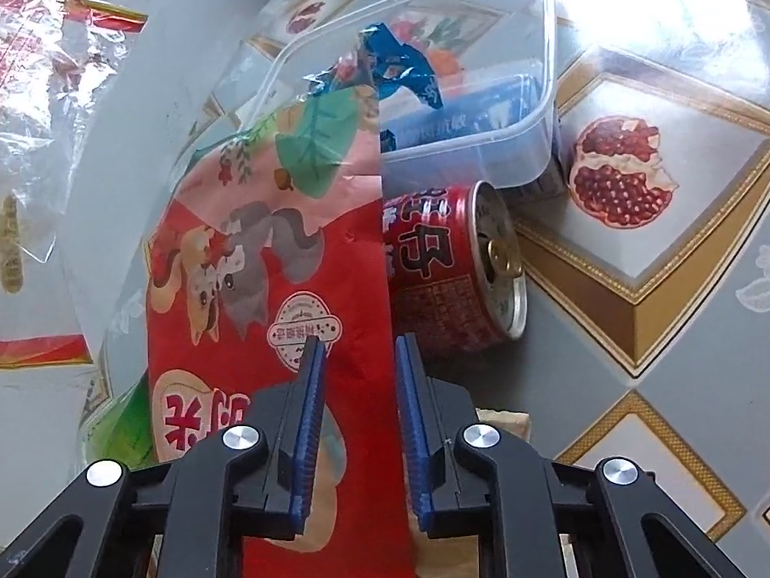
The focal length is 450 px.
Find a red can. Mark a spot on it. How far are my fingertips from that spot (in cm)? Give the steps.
Where the fingertips would meet: pixel (366, 366), depth ≈ 12.9 cm
Red can: pixel (453, 256), depth ≈ 13.9 cm
Forward = object depth - fingertip depth = 13.9 - 12.9 = 1.0 cm
Right of the fingertips ≈ 2.7 cm
Down from the fingertips ≈ -3.2 cm
Distance = √(forward² + right² + down²) = √(1.0² + 2.7² + (-3.2)²) = 4.3 cm
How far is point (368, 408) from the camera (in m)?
0.121
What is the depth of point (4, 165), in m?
0.090
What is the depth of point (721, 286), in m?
0.131
